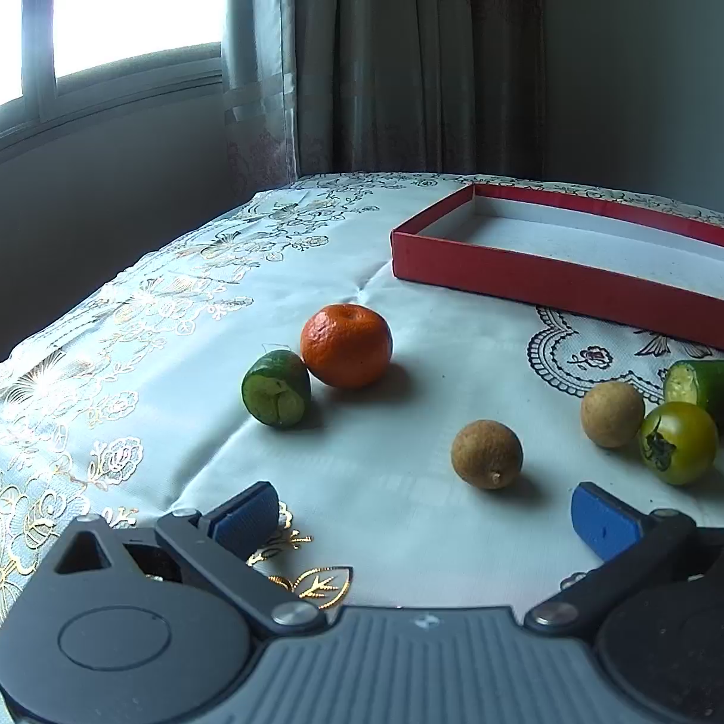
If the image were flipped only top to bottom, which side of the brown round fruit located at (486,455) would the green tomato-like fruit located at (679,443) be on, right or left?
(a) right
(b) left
(a) right
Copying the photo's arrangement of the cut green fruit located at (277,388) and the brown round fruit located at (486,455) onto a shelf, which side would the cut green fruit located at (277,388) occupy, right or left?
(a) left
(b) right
(a) left
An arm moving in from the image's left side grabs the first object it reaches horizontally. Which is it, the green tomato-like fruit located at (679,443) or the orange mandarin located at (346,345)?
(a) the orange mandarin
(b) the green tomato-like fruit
(a) the orange mandarin
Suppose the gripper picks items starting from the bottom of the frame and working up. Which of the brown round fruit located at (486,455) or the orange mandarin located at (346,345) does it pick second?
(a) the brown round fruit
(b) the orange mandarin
(b) the orange mandarin
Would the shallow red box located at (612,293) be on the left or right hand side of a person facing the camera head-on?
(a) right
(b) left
(b) left
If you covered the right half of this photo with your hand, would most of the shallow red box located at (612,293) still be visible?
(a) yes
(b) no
(b) no
